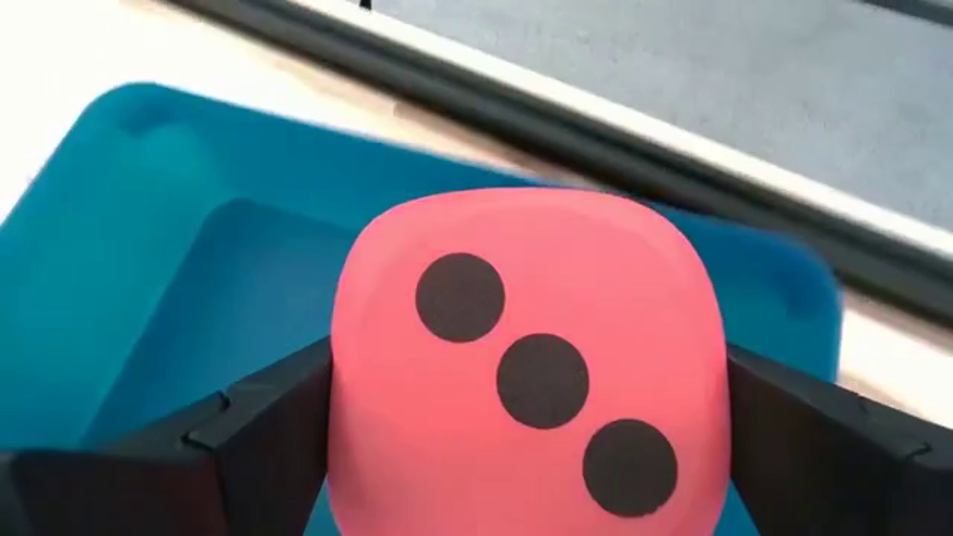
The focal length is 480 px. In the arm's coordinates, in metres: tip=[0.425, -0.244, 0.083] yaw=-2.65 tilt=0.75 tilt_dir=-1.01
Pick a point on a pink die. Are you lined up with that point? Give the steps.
Pink die: pixel (530, 381)
Where the gripper would land, going straight down: (523, 352)
Error right in the picture ≈ 0.000 m
Error up in the picture ≈ -0.010 m
Picture right, in the arm's axes = (cos(yaw), sin(yaw)) = (cos(-2.65), sin(-2.65)) = (-0.882, -0.472)
Picture up, in the arm's axes = (-sin(yaw), cos(yaw)) = (0.472, -0.882)
Move = error right × picture right + error up × picture up = 0.000 × (-0.882, -0.472) + (-0.010) × (0.472, -0.882) = (-0.005, 0.009) m
New position = tip + move = (0.425, -0.244) + (-0.005, 0.009) = (0.420, -0.235) m
Length of the move = √((-0.005)² + 0.009²) = 0.010 m
Lined up (within 0.02 m)? 0.010 < 0.02, so yes
